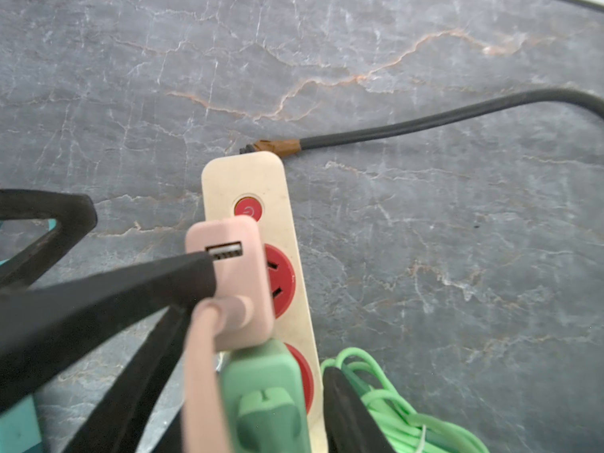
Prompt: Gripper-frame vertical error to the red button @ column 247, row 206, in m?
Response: Move 0.034 metres up.

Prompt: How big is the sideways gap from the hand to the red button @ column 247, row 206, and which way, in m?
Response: Should be 0.014 metres to the left.

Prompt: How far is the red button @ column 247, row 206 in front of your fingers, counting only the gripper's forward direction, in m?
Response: 0.069 metres along the approach axis.

